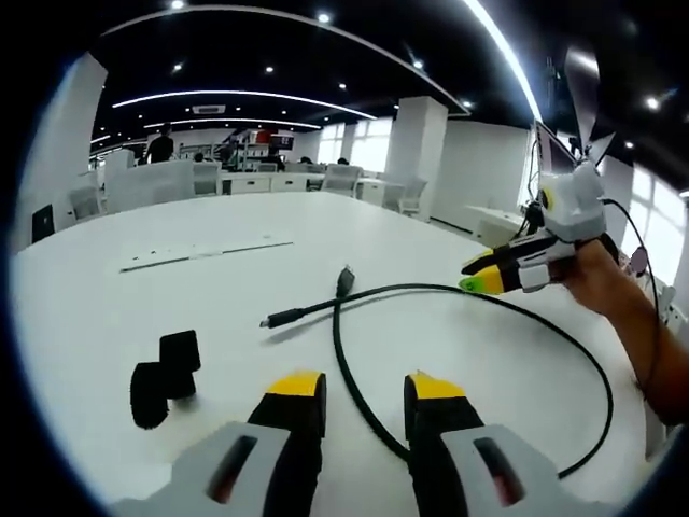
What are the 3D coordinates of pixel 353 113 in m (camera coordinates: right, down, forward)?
(-0.178, -4.146, 5.231)

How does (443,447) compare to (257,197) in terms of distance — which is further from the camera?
(257,197)

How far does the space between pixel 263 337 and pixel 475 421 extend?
157mm

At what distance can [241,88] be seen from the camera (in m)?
3.216

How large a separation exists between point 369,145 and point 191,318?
245.06 inches

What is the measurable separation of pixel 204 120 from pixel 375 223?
692.6cm

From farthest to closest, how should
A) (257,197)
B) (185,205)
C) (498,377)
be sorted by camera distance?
(257,197), (185,205), (498,377)

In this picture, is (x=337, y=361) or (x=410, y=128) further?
(x=410, y=128)

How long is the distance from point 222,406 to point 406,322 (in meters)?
0.171

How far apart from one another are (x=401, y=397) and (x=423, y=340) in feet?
0.220

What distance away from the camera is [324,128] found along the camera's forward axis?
5.873 m

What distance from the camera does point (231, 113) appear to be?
458.3cm

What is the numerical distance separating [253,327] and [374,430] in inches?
4.91

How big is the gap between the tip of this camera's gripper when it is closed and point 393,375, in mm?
46

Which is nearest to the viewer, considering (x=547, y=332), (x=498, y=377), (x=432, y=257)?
(x=498, y=377)

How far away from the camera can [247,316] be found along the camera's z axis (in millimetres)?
182

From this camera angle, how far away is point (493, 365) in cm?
16.0

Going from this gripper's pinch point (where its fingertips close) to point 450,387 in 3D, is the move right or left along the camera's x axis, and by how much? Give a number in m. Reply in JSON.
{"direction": "right", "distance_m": 0.045}

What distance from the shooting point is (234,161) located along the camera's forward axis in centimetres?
450.6

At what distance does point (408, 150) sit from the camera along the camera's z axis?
3.929 m

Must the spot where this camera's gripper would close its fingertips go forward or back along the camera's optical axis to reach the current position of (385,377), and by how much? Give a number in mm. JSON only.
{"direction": "forward", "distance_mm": 22}

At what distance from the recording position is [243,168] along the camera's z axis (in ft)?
14.151

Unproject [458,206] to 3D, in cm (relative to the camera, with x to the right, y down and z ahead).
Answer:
(218.6, -132.0, 463.9)

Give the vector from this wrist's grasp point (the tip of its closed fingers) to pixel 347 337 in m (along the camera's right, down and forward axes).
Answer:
(-0.008, 0.009, 0.056)

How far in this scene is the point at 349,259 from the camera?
13.12 inches

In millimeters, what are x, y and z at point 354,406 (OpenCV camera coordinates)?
(-3, 87, 121)

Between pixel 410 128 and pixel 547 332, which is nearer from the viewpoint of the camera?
pixel 547 332
